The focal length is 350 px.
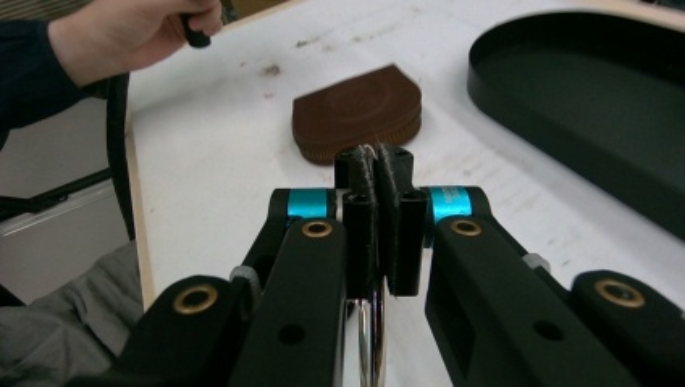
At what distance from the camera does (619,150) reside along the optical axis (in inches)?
9.58

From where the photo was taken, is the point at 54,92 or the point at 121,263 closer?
the point at 54,92

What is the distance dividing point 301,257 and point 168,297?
0.93 inches

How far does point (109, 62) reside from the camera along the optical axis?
1.059 feet

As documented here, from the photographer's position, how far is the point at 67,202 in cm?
133.6

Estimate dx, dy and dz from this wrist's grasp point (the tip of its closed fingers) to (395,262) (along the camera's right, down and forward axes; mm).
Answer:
(5, 11, -21)

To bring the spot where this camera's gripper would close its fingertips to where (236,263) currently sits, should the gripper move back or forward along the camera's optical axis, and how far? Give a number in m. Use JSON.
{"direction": "forward", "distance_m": 0.126}

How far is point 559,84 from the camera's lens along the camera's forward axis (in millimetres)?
302

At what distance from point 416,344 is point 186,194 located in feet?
0.714

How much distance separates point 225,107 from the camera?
0.379 meters

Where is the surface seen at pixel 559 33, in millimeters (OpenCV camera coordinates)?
(210, -155, 337)

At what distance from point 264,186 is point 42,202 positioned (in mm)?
1481

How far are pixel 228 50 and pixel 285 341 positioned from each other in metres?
0.497

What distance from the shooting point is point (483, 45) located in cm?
33.1

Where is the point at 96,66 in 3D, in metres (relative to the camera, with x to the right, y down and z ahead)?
(-0.228, -0.117, 0.322)

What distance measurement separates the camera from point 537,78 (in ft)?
1.030

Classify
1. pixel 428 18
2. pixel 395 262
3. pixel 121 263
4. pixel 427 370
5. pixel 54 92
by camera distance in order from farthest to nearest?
pixel 428 18 > pixel 121 263 > pixel 54 92 > pixel 427 370 > pixel 395 262

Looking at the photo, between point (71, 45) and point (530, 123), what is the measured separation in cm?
38.3

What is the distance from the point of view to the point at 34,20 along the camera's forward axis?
305 millimetres

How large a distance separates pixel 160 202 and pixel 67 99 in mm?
150

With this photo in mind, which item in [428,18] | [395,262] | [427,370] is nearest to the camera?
[395,262]

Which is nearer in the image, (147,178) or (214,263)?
(214,263)

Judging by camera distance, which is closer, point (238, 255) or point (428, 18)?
point (238, 255)

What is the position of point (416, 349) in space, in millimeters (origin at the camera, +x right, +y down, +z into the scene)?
(38, 81, 182)

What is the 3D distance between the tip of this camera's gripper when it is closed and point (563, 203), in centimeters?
17.3

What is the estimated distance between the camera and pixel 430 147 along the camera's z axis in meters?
0.280

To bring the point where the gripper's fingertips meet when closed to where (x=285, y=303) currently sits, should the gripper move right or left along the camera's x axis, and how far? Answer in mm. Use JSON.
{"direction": "left", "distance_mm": 18}
